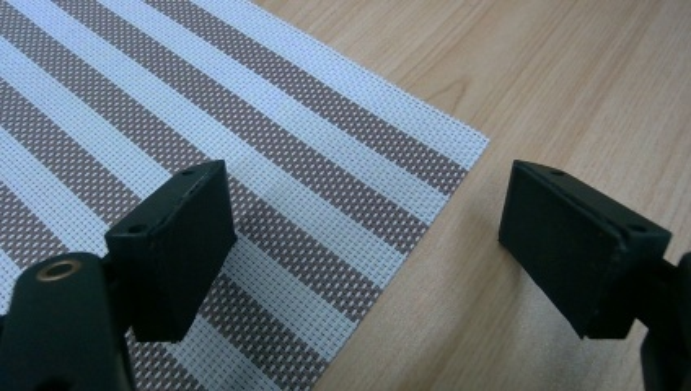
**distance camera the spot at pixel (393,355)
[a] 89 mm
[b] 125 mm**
a

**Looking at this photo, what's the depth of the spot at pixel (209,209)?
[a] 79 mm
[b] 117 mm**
a

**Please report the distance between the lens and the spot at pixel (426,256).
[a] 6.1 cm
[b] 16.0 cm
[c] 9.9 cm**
c

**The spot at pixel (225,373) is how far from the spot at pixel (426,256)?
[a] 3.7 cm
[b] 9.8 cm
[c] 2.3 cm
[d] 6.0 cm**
d

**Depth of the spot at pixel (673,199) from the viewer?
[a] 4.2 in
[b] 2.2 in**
a

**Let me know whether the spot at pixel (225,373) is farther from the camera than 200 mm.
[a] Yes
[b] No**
b

